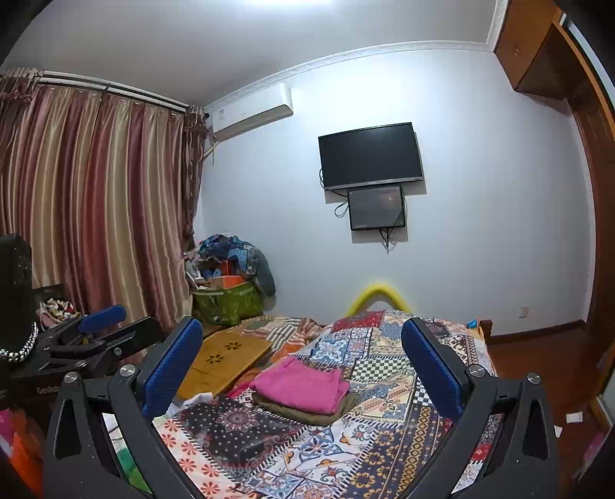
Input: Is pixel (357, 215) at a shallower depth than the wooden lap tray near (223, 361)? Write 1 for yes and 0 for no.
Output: 0
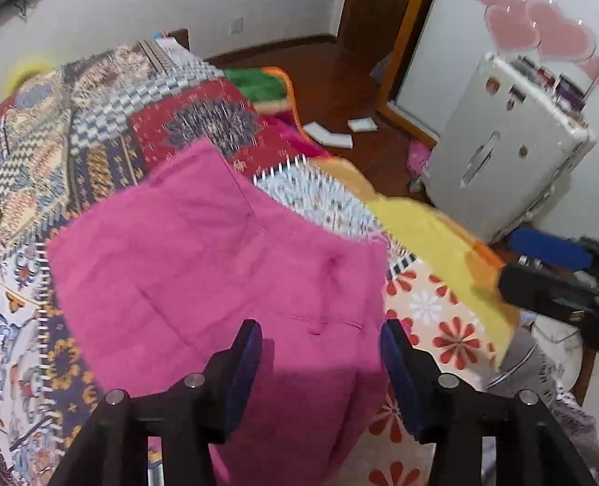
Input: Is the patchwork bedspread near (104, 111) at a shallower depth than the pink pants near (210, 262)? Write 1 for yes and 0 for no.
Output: 0
